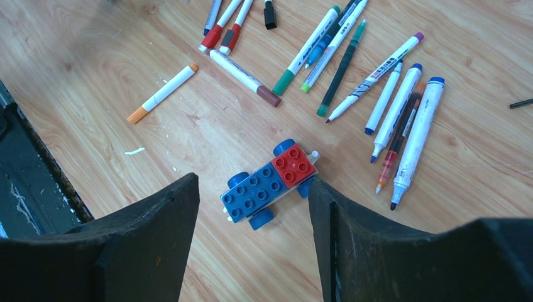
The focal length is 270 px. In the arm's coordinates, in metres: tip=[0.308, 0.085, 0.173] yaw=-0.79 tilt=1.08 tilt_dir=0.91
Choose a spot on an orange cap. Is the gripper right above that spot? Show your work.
Orange cap: at (141, 112)
Where the gripper would land: (288, 189)
Error right in the image ~ -0.211 m
Error up in the image ~ 0.110 m
Image right, in the arm's axes = (cos(yaw), sin(yaw)) = (cos(-0.79), sin(-0.79)) = (0.704, -0.710)
Image up, in the arm's axes = (-sin(yaw), cos(yaw)) = (0.710, 0.704)
Move = error right * image right + error up * image up = -0.211 * (0.704, -0.710) + 0.110 * (0.710, 0.704) = (-0.070, 0.227) m
New position = tip + move = (0.308, 0.085) + (-0.070, 0.227) = (0.238, 0.312) m
Distance to move = sqrt((-0.070)**2 + 0.227**2) = 0.238 m
Lined up (within 0.02 m)? 0.238 >= 0.02, so no
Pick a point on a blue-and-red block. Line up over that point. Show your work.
Blue-and-red block: at (258, 188)
Where the gripper would land: (288, 189)
Error right in the image ~ -0.030 m
Error up in the image ~ 0.002 m
Image right, in the arm's axes = (cos(yaw), sin(yaw)) = (cos(-0.79), sin(-0.79)) = (0.704, -0.710)
Image up, in the arm's axes = (-sin(yaw), cos(yaw)) = (0.710, 0.704)
Move = error right * image right + error up * image up = -0.030 * (0.704, -0.710) + 0.002 * (0.710, 0.704) = (-0.020, 0.023) m
New position = tip + move = (0.308, 0.085) + (-0.020, 0.023) = (0.288, 0.108) m
Distance to move = sqrt((-0.020)**2 + 0.023**2) = 0.030 m
Lined up to begin with (within 0.02 m)? 0.030 >= 0.02, so no
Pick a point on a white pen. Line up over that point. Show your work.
White pen: at (420, 126)
Where the gripper would land: (288, 189)
Error right in the image ~ 0.127 m
Error up in the image ~ 0.060 m
Image right, in the arm's axes = (cos(yaw), sin(yaw)) = (cos(-0.79), sin(-0.79)) = (0.704, -0.710)
Image up, in the arm's axes = (-sin(yaw), cos(yaw)) = (0.710, 0.704)
Move = error right * image right + error up * image up = 0.127 * (0.704, -0.710) + 0.060 * (0.710, 0.704) = (0.132, -0.048) m
New position = tip + move = (0.308, 0.085) + (0.132, -0.048) = (0.440, 0.037) m
Distance to move = sqrt(0.132**2 + (-0.048)**2) = 0.140 m
Lined up to begin with (within 0.02 m)? 0.140 >= 0.02, so no
